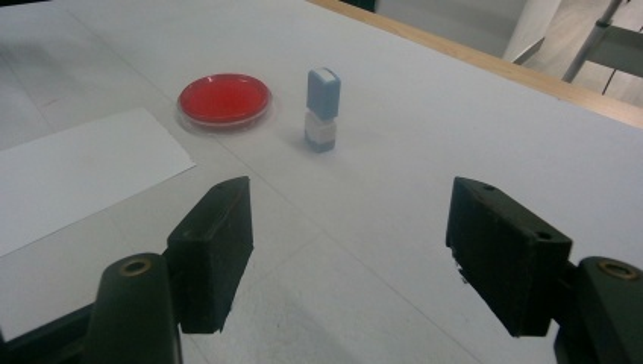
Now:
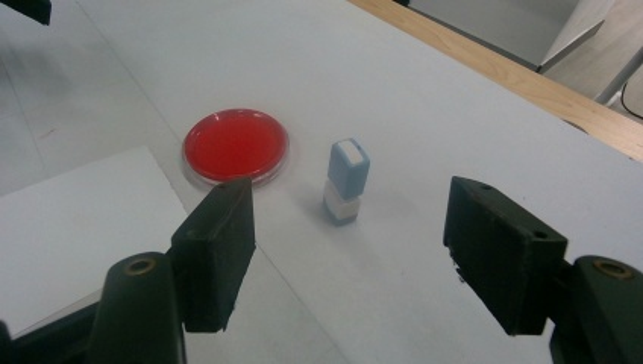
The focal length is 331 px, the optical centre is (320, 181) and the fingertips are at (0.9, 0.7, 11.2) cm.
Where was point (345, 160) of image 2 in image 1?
[320, 80]
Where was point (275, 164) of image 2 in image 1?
[260, 111]
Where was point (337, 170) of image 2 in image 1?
[314, 95]
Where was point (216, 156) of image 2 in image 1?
[208, 107]
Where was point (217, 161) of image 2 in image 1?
[210, 110]
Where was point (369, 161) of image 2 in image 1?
[340, 81]
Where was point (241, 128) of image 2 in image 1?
[230, 86]
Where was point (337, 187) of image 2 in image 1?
[315, 111]
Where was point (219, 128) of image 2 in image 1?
[210, 86]
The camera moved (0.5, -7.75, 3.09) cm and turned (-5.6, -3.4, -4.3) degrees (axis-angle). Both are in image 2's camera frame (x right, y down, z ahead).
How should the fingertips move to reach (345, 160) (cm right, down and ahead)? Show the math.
Same point in image 1: (320, 80)
Lens distortion: small
Corrected for the turn = (320, 80) rotated by (5.6, 3.4, 4.3) degrees = (349, 44)
Shift in y = 44 - 160 = -116 px
Pixels from centre = 44 - 181 = -137 px
Depth = (focal length * move down - pixels from centre * move ahead) / shift = (331 * (-7.75) - (-137) * 3.09) / (-116) = (-2565.25 - (-423.33)) / (-116) = -2141.92 / (-116) = 18.5 cm
Right of the camera = (x - centre x) * depth / focal length = (345 - 320) * 18.5 / 331 = 1.4 cm
Down from the camera = (y - centre y) * depth / focal length = (160 - 181) * 18.5 / 331 = -1.2 cm
Offset = (right, down, depth) - fingertips = (1.4, -1.2, 18.5) - (0.9, 0.7, 11.2) = (0.5, -1.9, 7.3) cm
Between the fingers? no
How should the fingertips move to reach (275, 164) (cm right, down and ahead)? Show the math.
Same point in image 1: (260, 111)
Lens distortion: small
Corrected for the turn = (260, 111) rotated by (5.6, 3.4, 4.3) degrees = (285, 73)
Shift in y = 73 - 164 = -91 px
Pixels from centre = 73 - 181 = -108 px
Depth = (focal length * move down - pixels from centre * move ahead) / shift = (331 * (-7.75) - (-108) * 3.09) / (-91) = (-2565.25 - (-333.72)) / (-91) = -2231.53 / (-91) = 24.5 cm
Right of the camera = (x - centre x) * depth / focal length = (275 - 320) * 24.5 / 331 = -3.3 cm
Down from the camera = (y - centre y) * depth / focal length = (164 - 181) * 24.5 / 331 = -1.3 cm
Offset = (right, down, depth) - fingertips = (-3.3, -1.3, 24.5) - (0.9, 0.7, 11.2) = (-4.2, -2.0, 13.3) cm
Between the fingers? no
